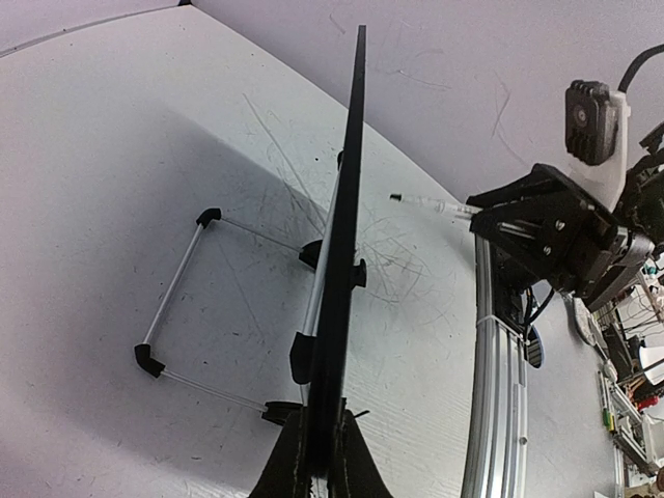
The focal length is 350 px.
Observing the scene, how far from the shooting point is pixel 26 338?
17.2 cm

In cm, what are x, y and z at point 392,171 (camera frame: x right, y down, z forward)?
(11.3, -11.5, 56.1)

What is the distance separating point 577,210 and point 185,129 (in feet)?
1.242

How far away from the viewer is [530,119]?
0.530 metres

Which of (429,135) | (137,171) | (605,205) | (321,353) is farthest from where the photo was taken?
(429,135)

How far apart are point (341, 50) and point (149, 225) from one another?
48.4 cm

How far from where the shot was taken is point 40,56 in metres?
0.293

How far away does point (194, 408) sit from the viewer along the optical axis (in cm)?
21.6

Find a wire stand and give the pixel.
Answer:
(172, 283)

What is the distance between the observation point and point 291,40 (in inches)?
23.22

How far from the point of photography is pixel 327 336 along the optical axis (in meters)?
0.077

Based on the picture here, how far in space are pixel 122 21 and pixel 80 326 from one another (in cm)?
47.9

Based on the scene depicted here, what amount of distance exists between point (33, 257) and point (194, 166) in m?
0.184

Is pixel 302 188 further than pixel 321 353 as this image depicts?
Yes

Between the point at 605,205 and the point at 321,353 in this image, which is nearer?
the point at 321,353

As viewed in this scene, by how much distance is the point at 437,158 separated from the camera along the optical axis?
63.7 centimetres

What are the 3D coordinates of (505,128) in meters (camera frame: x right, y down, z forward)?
(0.329, -0.206, 0.556)

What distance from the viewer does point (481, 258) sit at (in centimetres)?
55.9
